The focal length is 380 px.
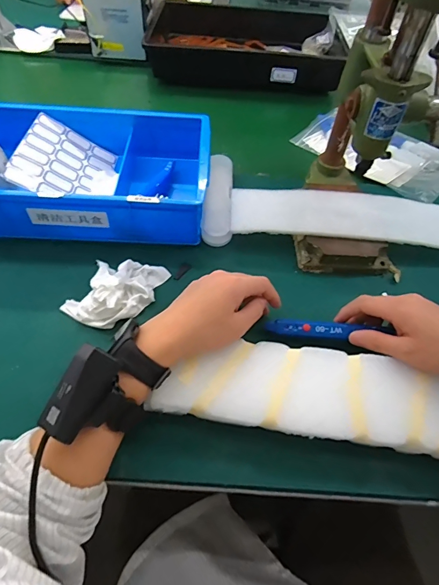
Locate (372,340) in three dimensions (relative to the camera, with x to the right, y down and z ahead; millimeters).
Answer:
(162, 47, 408)

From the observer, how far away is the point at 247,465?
0.389 metres

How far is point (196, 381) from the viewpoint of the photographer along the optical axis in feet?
1.292

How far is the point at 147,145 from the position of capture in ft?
1.878

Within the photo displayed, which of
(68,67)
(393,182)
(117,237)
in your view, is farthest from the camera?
(68,67)

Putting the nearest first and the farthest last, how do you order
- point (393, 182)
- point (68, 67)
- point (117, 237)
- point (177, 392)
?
point (177, 392) < point (117, 237) < point (393, 182) < point (68, 67)

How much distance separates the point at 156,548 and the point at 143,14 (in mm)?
927

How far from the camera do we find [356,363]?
400mm

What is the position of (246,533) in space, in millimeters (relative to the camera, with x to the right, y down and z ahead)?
(38, 316, 565)

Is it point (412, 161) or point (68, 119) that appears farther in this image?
point (412, 161)

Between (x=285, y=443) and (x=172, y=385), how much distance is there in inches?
4.86

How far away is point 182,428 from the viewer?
1.311ft

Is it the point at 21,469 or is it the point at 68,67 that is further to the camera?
the point at 68,67

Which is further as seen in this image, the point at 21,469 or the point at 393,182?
the point at 393,182

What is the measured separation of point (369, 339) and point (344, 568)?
371 millimetres

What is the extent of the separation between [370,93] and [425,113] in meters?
0.071

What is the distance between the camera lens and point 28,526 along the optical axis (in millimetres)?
308

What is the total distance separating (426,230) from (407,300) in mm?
187

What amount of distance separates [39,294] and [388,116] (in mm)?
455

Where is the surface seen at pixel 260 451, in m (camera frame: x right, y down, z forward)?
(0.040, 0.148, 0.393)

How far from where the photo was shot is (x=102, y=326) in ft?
1.491

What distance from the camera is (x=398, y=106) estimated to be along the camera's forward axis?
0.361m

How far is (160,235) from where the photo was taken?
0.509m
